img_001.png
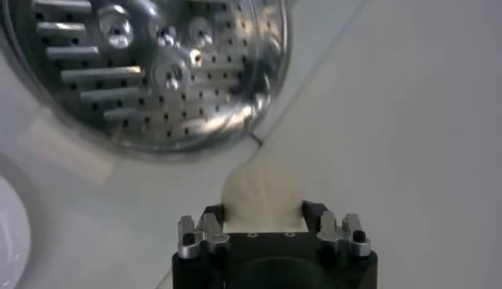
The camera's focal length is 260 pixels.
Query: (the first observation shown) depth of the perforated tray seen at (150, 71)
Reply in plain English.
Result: The depth is 322 mm.
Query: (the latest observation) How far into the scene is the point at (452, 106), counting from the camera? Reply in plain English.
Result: Approximately 742 mm.
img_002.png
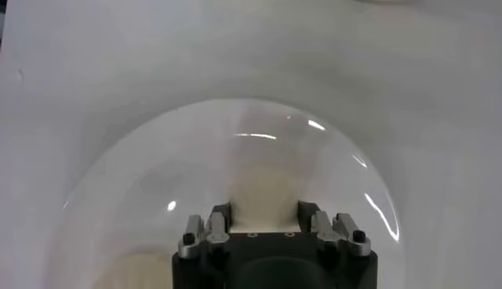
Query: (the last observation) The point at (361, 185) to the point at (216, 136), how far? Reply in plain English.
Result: Around 145 mm.
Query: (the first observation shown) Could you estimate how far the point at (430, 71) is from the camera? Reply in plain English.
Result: About 701 mm.
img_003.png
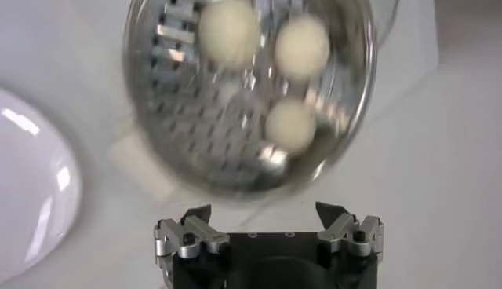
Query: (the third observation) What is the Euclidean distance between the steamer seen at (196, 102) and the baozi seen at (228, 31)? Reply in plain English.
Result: Estimated: 97 mm.
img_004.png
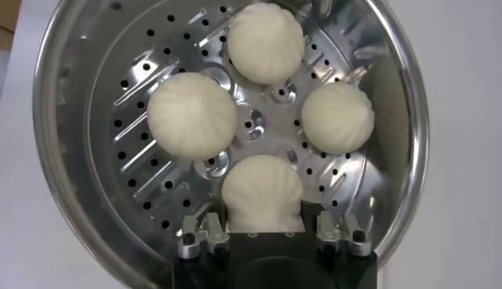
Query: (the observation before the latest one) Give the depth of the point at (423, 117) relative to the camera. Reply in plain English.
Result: The depth is 609 mm.
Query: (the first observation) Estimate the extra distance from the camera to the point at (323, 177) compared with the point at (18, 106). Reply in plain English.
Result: Roughly 276 mm.
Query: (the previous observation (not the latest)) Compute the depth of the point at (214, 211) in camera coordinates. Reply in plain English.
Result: The point at (214, 211) sits about 542 mm away.
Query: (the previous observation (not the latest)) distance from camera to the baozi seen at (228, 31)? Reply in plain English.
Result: I'd estimate 264 mm.
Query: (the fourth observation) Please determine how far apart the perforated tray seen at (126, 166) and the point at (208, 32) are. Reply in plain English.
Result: Around 151 mm.
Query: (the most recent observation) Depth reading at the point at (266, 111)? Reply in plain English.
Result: Around 263 mm.
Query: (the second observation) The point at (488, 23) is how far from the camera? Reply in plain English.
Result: Maybe 271 mm.
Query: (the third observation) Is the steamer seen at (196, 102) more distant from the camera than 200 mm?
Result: Yes.
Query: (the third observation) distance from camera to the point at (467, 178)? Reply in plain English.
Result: Approximately 656 mm.
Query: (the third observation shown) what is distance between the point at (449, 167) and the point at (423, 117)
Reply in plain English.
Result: I get 155 mm.
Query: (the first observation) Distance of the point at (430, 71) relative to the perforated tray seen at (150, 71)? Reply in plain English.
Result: Around 734 mm, point to point.
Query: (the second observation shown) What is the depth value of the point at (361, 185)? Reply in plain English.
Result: Around 249 mm.
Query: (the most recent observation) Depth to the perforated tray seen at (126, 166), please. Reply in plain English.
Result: Estimated at 223 mm.
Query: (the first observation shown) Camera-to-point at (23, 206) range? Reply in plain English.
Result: Approximately 375 mm.
